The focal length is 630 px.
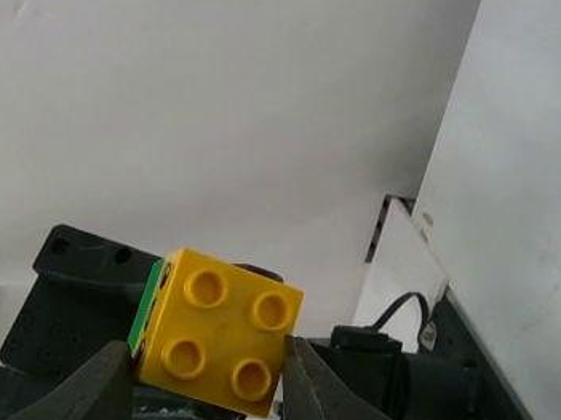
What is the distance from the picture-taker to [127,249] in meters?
0.238

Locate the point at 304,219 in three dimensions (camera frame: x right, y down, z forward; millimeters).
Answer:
(28, 13, 778)

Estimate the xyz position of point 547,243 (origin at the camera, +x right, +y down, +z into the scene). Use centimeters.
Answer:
(18.2, 2.4, 44.6)

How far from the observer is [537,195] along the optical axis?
0.471 metres

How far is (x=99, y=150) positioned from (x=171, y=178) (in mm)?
87

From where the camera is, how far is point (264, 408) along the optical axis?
0.136m

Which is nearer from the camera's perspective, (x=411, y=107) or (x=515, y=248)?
(x=515, y=248)

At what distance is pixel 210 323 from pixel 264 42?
0.586 metres

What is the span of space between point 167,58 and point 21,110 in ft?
0.552

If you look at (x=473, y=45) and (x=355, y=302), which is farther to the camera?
(x=355, y=302)

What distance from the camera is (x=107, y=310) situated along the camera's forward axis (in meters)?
0.246

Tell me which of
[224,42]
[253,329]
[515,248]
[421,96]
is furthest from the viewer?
[421,96]

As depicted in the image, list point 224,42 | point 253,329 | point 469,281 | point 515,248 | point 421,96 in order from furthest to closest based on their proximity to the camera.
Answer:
1. point 421,96
2. point 224,42
3. point 469,281
4. point 515,248
5. point 253,329

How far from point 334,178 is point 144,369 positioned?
0.639 m

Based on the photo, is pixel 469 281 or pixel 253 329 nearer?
pixel 253 329

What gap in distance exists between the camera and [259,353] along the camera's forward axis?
137 millimetres

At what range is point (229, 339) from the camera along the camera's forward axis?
136mm

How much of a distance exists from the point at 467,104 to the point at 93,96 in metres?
0.382

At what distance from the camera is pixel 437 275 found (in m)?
0.607

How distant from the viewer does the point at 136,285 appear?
0.739 ft

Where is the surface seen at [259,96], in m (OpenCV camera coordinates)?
(-0.024, -0.123, 0.708)

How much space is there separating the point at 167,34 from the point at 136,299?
0.492 metres

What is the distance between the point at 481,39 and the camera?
0.605 meters
